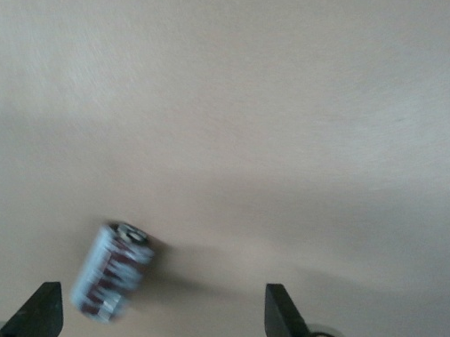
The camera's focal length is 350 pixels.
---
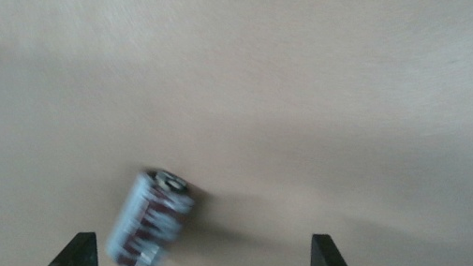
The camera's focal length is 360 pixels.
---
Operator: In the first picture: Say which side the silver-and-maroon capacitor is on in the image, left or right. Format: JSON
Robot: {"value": "left"}
